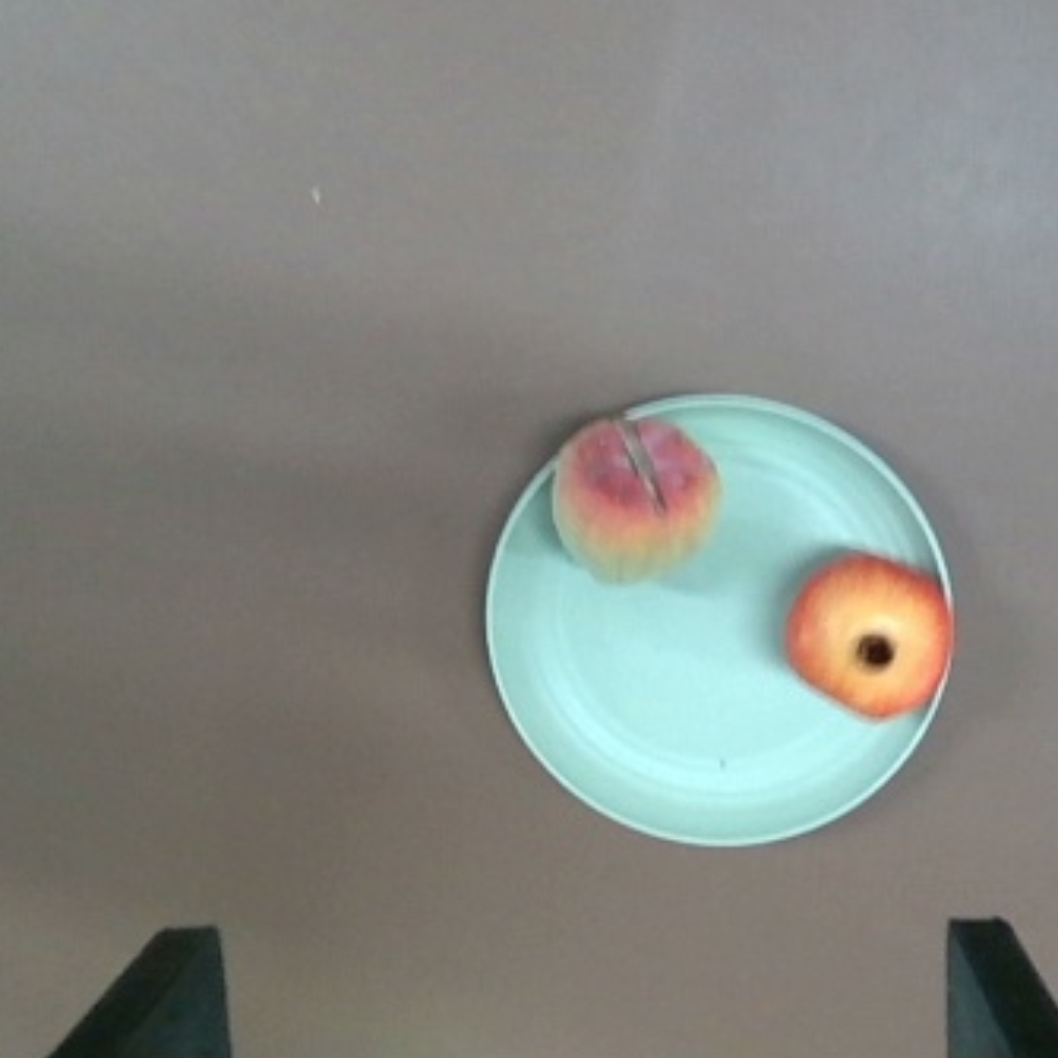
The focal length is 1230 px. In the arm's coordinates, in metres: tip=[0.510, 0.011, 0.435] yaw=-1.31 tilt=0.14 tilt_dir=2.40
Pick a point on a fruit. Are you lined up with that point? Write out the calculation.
Fruit: at (873, 620)
Where the gripper would land: (741, 454)
Offset right in the image ≈ 0.060 m
Offset up in the image ≈ -0.066 m
Image right, in the arm's axes = (cos(yaw), sin(yaw)) = (cos(-1.31), sin(-1.31)) = (0.258, -0.966)
Image up, in the arm's axes = (-sin(yaw), cos(yaw)) = (0.966, 0.258)
Move = offset right · image right + offset up · image up = 0.060 · (0.258, -0.966) + (-0.066) · (0.966, 0.258) = (-0.048, -0.075) m
Goal = tip + move = (0.510, 0.011) + (-0.048, -0.075) = (0.462, -0.064) m
Length of the move = √((-0.048)² + (-0.075)²) = 0.089 m
Lined up (within 0.02 m)? 0.089 ≥ 0.02, so no
